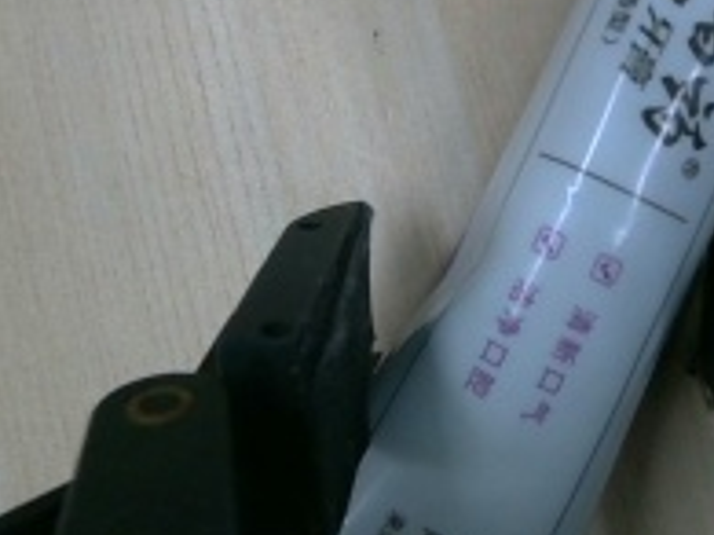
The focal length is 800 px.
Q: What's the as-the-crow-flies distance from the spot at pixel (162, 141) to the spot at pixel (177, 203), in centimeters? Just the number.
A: 1.0
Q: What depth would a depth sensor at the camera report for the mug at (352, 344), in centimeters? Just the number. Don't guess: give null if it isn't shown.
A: null
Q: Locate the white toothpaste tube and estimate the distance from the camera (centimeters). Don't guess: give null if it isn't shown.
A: (671, 42), 7.7 centimeters
